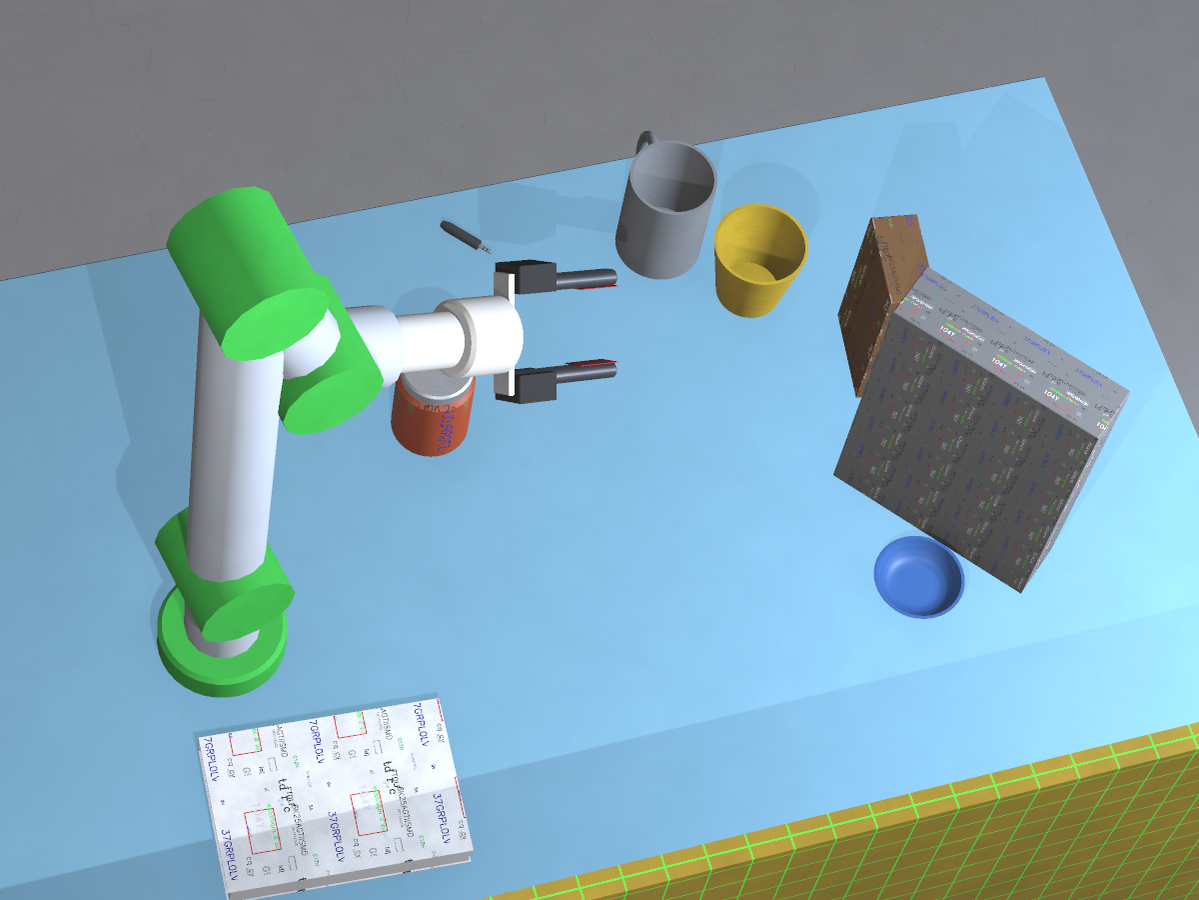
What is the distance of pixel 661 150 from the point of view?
3208 mm

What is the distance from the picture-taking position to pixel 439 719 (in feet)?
9.81

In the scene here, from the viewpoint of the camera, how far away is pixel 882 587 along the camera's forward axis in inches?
122.78

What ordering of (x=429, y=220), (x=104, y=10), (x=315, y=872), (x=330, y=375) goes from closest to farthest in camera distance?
(x=330, y=375) → (x=315, y=872) → (x=429, y=220) → (x=104, y=10)

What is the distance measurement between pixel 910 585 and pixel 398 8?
1.30m

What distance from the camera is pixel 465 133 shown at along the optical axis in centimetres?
405.4

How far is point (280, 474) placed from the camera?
10.227 feet

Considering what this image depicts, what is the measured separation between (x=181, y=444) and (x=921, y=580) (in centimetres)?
68.3

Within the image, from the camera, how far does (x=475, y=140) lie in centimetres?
405.1

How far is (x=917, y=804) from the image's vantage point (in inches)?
97.32

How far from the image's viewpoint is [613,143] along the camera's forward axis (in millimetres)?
4072

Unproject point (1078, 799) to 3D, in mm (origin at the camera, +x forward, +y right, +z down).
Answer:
(2539, 353, 257)

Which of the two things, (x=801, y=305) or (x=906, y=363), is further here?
(x=801, y=305)

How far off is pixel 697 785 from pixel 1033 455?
0.41 meters

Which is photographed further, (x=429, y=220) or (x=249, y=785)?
(x=429, y=220)

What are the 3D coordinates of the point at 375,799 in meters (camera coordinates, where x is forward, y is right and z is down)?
(2.949, -0.192, 0.299)

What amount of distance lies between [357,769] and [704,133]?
4.423 feet
